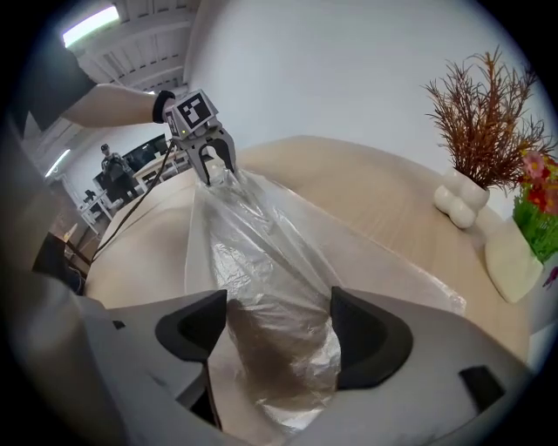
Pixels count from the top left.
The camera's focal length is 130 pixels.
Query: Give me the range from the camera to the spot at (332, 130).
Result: about 22.0 in
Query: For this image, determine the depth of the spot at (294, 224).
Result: about 5.6 in
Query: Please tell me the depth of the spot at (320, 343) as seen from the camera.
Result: about 2.8 in
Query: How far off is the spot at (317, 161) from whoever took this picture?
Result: about 13.2 in
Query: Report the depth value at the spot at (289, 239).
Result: about 4.9 in
